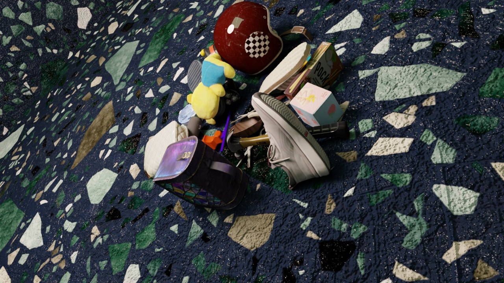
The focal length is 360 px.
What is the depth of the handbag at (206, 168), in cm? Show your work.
Opposite edges: (164, 152), (243, 197)
Real span across the view ≈ 24.7 cm
Span in the image = √((243 - 164)² + (197 - 152)²) = 91 px
Distance = focal length · real span / span in the image = 360 · 24.7 / 91 = 97.7 cm
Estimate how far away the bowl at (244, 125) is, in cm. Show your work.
Opposite edges: (233, 134), (262, 123)
Real span across the view ≈ 9.7 cm
Span in the image = √((262 - 233)² + (134 - 123)²) = 31 px
Distance = focal length · real span / span in the image = 360 · 9.7 / 31 = 112.6 cm
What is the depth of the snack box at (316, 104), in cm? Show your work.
Opposite edges: (305, 83), (336, 122)
Real span across the view ≈ 13.1 cm
Span in the image = √((336 - 305)² + (122 - 83)²) = 50 px
Distance = focal length · real span / span in the image = 360 · 13.1 / 50 = 94.3 cm
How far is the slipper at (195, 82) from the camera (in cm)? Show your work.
Opposite edges: (189, 65), (220, 117)
Real span across the view ≈ 21.9 cm
Span in the image = √((220 - 189)² + (117 - 65)²) = 61 px
Distance = focal length · real span / span in the image = 360 · 21.9 / 61 = 129.2 cm
